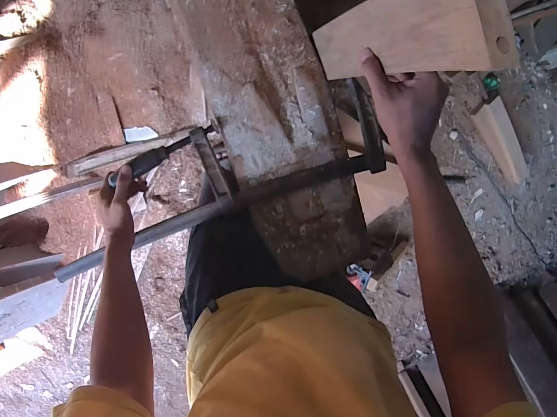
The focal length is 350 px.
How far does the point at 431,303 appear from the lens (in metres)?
0.36

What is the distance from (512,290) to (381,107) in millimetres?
1895

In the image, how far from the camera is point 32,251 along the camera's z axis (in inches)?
40.46

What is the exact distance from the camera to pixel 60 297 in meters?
1.20

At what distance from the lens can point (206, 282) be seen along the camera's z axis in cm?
51.3

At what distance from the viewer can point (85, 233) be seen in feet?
3.60

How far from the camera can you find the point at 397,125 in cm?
37.3

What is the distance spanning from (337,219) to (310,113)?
212mm

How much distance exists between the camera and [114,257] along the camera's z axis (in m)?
0.50

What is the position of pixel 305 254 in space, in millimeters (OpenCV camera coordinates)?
(54, 92, 674)

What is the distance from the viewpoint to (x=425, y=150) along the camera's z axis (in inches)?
14.69

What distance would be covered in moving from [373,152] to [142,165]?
0.39m

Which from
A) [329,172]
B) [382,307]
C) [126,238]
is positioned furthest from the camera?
[382,307]

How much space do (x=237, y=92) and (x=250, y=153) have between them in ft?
0.36

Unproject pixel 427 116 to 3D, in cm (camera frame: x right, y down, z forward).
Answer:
(16.7, -11.1, 35.8)

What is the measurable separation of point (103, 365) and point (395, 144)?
461 millimetres

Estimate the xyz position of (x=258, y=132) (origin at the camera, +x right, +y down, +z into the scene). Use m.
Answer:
(-0.034, -0.131, 0.576)

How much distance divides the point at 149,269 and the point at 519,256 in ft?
6.44

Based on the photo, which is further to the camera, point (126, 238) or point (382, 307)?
point (382, 307)

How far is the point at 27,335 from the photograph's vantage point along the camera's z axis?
3.991 feet

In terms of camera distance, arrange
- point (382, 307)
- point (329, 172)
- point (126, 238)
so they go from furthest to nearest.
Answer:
1. point (382, 307)
2. point (329, 172)
3. point (126, 238)
